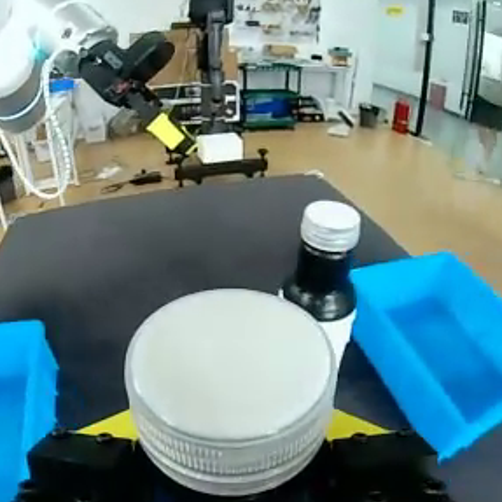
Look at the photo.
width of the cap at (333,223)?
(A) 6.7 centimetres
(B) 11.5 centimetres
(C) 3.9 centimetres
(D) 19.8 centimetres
(C) 3.9 centimetres

